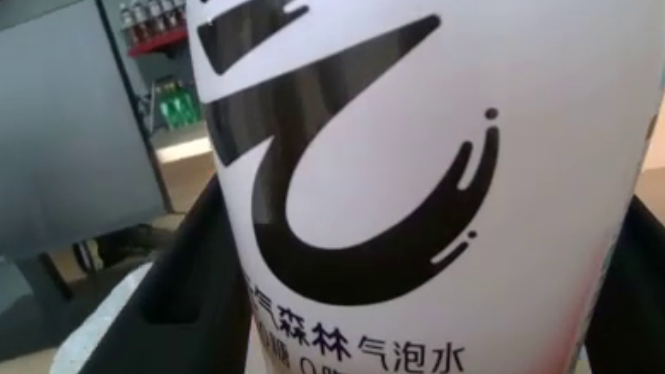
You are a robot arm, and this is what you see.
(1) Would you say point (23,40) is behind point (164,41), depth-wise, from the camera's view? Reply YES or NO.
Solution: NO
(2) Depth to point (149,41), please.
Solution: roughly 2.304 meters
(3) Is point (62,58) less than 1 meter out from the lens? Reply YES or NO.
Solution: YES
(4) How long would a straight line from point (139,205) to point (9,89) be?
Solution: roughly 0.243 meters
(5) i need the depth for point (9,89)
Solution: roughly 0.782 meters
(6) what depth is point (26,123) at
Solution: roughly 0.785 meters
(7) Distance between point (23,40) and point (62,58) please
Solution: roughly 0.064 meters
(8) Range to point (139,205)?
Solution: roughly 0.757 meters
